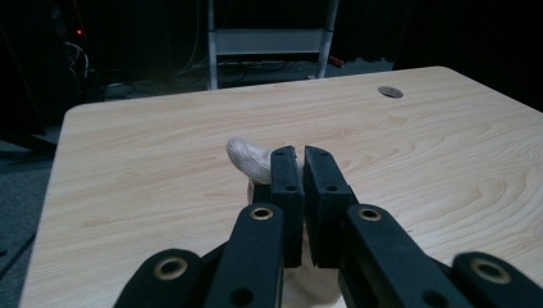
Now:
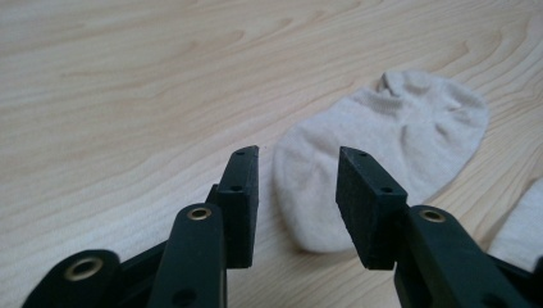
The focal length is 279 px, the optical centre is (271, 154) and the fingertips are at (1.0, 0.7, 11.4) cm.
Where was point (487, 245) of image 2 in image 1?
out of view
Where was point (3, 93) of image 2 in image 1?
[174, 205]
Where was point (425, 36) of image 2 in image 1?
[447, 181]
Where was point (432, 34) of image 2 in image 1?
[452, 179]
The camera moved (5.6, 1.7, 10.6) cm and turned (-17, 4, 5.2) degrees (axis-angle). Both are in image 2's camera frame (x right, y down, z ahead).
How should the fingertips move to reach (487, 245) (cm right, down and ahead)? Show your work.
Same point in image 1: out of view, so can't triangulate
Estimated depth ≈ 14.9 cm
Right of the camera ≈ 11.7 cm
Down from the camera ≈ 4.9 cm
Offset = (right, down, depth) - fingertips = (11.7, 4.9, 14.9) - (1.0, 0.7, 11.4) = (10.7, 4.2, 3.5) cm
Is that point where the fingertips would close? no
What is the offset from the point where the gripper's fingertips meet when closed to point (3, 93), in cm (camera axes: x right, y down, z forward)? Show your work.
Same point in image 1: (174, 205)
Lens distortion: small
With the camera's turn undone = (174, 205) rotated by (17, -4, -5.2) degrees = (154, 131)
Disparity in x = 154 - 3 = 151 px
Pixels from centre = 154 - 271 = -117 px
Depth = (focal length * move right - pixels from centre * move ahead) / disparity = (279 * 5.6 - (-117) * 10.6) / 151 = (1562.4 - (-1240.2)) / 151 = 2802.6 / 151 = 18.6 cm
Right of the camera ≈ -18.1 cm
Down from the camera ≈ -4.1 cm
Offset = (right, down, depth) - fingertips = (-18.1, -4.1, 18.6) - (1.0, 0.7, 11.4) = (-19.1, -4.8, 7.2) cm
Is that point where the fingertips would close? no
